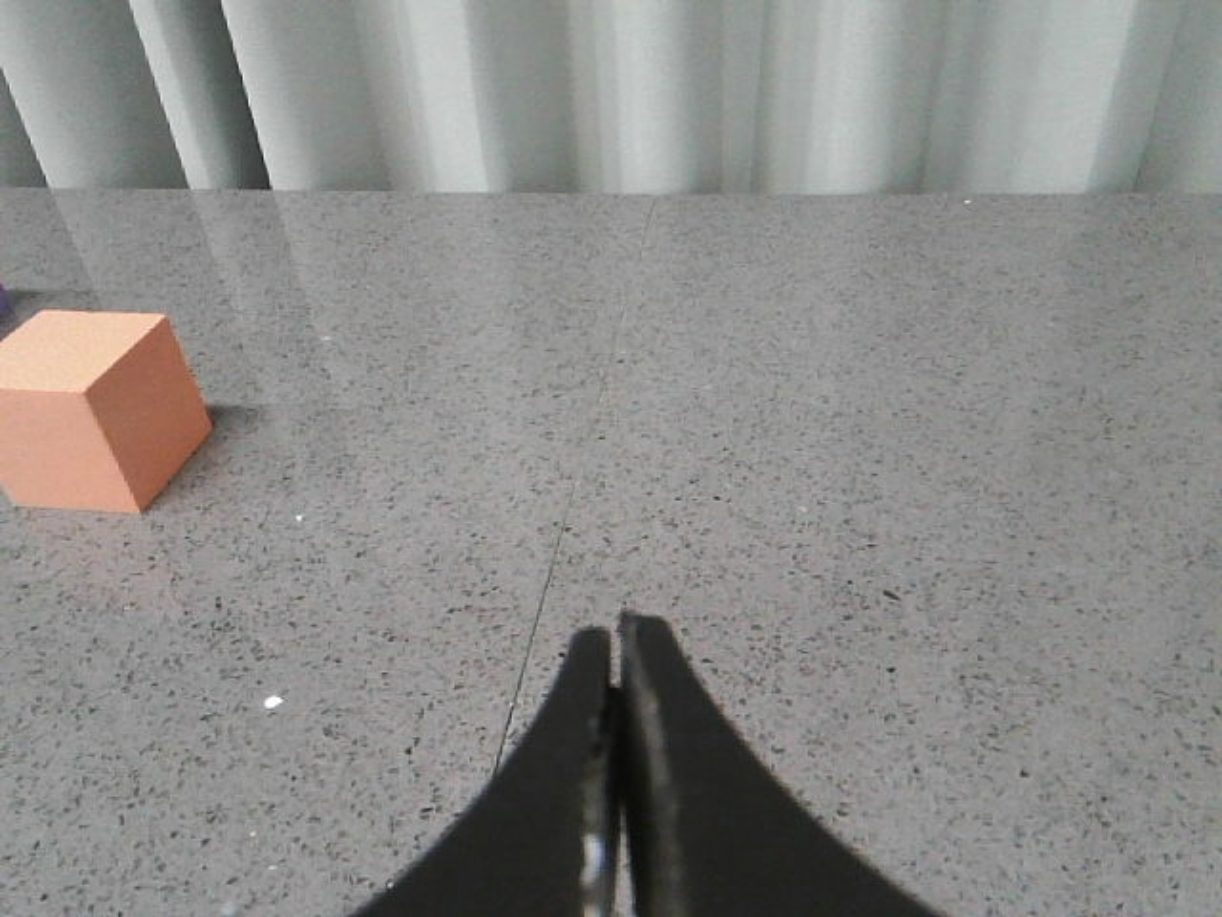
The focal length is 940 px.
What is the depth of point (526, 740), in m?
0.087
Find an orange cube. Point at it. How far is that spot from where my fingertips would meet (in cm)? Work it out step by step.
Where the fingertips would meet: at (629, 694), depth ~ 11.7 cm
Orange cube: at (94, 405), depth ~ 36.3 cm
Forward = object depth - fingertip depth = 36.3 - 11.7 = 24.6 cm
Right of the fingertips ~ -19.8 cm
Down from the fingertips ~ -4.4 cm
Straight-line distance = sqrt(forward**2 + right**2 + down**2) = sqrt(24.6**2 + (-19.8)**2 + (-4.4)**2) = 31.9 cm
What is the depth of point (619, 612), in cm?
33.3
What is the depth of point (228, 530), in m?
0.381
